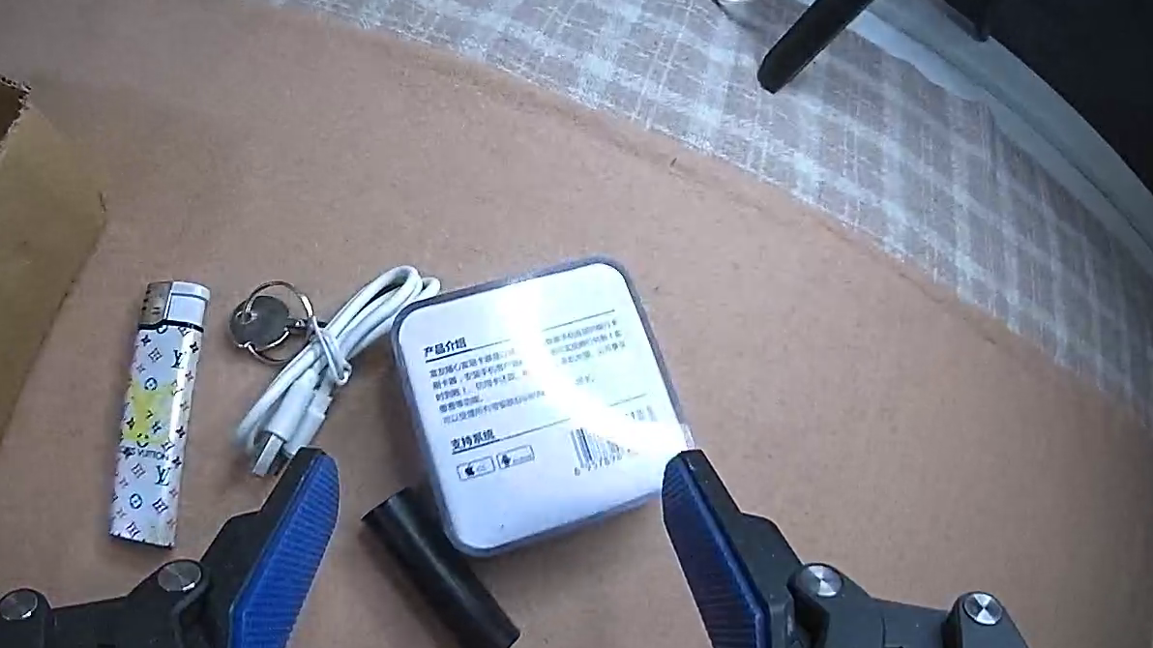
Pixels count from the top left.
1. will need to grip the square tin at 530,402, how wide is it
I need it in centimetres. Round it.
I'd say 7 centimetres.
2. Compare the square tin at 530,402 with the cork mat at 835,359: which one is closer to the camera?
The square tin is closer.
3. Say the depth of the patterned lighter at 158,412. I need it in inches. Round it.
About 6 inches from the camera.
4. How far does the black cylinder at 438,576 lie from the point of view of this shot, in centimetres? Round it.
Estimated at 14 centimetres.
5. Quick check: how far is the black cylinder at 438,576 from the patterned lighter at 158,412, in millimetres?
Around 93 millimetres, point to point.
